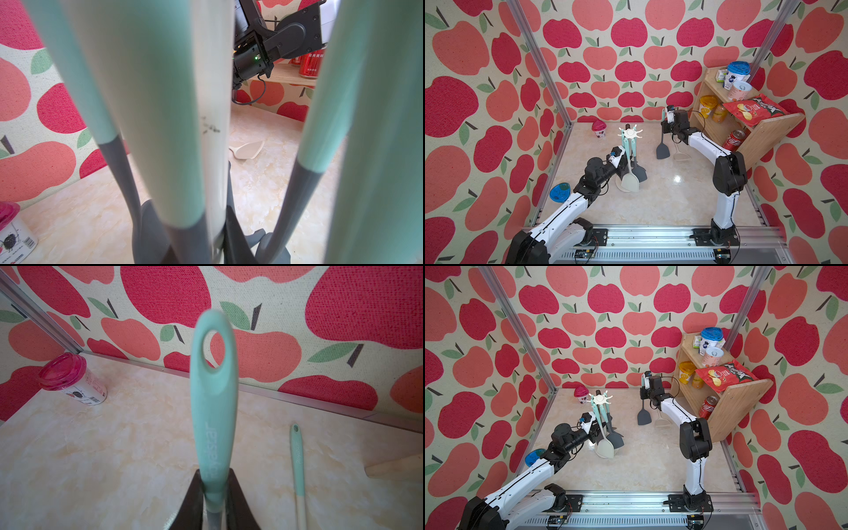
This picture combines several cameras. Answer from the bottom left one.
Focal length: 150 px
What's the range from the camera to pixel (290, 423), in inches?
11.8 inches
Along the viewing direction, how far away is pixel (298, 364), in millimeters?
292 millimeters
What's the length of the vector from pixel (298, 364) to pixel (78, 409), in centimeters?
55.2 centimeters
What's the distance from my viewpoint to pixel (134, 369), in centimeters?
44.7 centimeters
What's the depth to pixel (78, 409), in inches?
15.7 inches
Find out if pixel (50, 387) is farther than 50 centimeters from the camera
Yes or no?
No
